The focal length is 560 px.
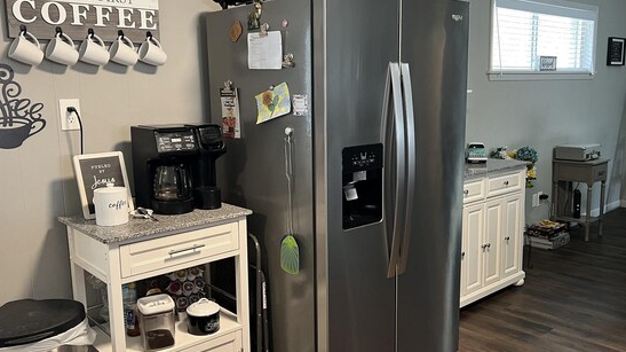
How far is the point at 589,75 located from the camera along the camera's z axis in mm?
5731

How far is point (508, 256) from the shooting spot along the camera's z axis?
151 inches

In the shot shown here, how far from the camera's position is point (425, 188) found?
2.50m

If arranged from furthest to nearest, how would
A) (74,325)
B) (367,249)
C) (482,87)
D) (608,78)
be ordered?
(608,78) → (482,87) → (367,249) → (74,325)

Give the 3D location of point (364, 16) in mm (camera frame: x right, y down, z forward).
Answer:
(193, -598, 2103)

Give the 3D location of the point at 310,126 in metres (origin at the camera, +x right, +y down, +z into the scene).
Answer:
(-0.01, -0.18, 2.08)

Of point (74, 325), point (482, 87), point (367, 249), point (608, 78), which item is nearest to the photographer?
point (74, 325)

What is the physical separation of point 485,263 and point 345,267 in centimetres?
172

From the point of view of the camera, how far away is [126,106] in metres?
2.38

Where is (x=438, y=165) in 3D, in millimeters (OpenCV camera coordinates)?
(574, -47, 2556)

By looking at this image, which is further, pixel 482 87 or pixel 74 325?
pixel 482 87

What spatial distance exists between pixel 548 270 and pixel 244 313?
293 cm

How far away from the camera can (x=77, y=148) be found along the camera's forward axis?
2.26 meters

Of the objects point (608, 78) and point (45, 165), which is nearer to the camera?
point (45, 165)

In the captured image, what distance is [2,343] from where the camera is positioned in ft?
5.69

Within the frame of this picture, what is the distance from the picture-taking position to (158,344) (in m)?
2.03

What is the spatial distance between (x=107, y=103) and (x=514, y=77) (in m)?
3.50

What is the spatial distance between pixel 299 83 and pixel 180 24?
771mm

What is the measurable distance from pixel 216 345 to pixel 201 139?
816mm

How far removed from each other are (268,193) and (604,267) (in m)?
3.23

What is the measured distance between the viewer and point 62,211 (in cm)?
225

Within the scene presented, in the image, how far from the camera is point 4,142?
81.8 inches
